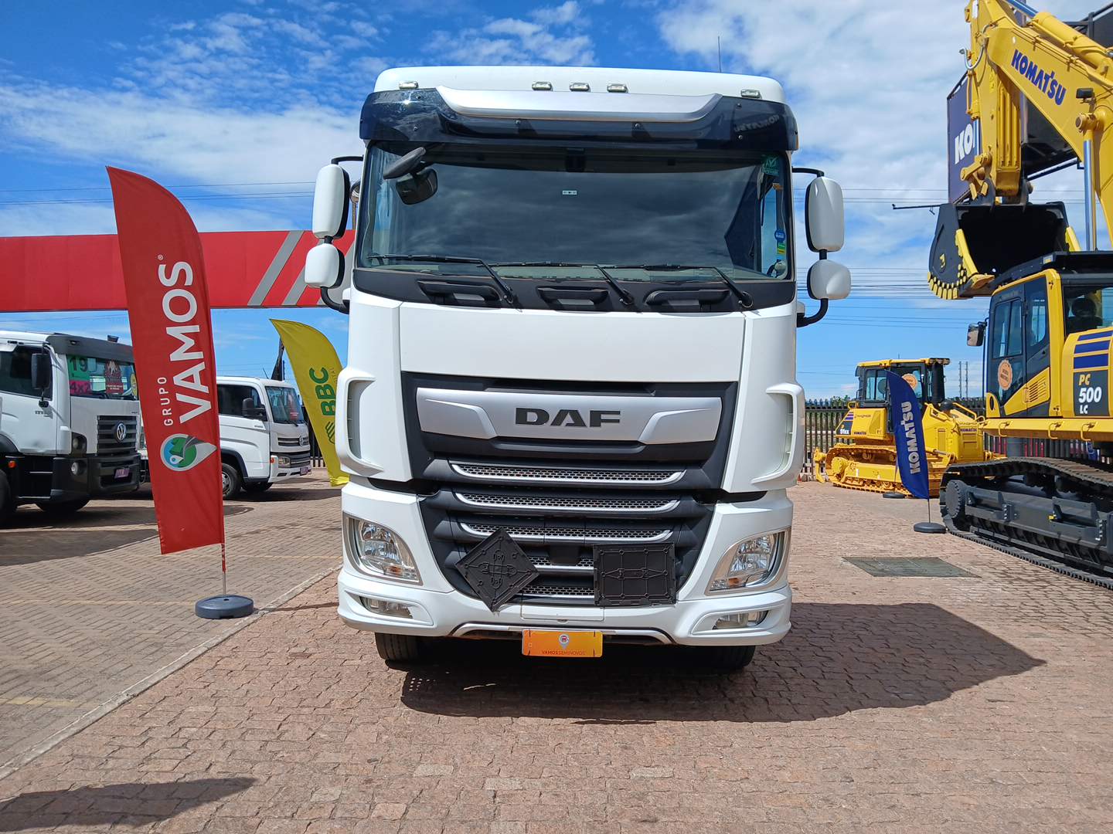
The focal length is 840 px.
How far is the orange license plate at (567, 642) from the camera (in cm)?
418.0
